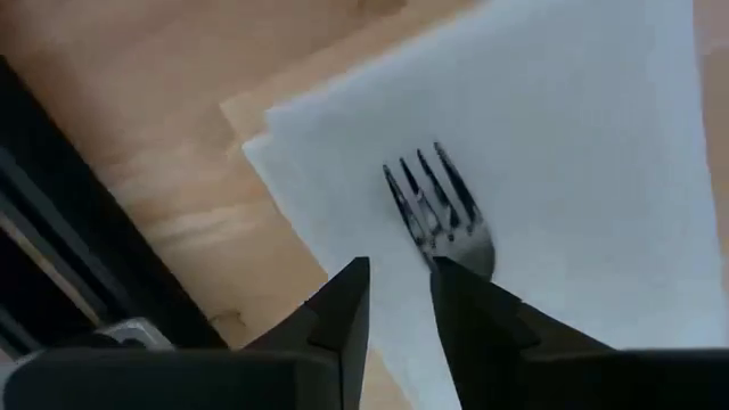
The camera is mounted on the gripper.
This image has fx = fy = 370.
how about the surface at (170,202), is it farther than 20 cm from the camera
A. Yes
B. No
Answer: B
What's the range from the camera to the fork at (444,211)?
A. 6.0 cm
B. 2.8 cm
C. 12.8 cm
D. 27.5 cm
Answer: C
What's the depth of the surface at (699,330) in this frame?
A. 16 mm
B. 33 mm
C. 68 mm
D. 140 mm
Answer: D
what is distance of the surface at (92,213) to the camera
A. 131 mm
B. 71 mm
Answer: A
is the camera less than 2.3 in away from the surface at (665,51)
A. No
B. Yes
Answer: A
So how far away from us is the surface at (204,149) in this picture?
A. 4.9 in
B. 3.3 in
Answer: A
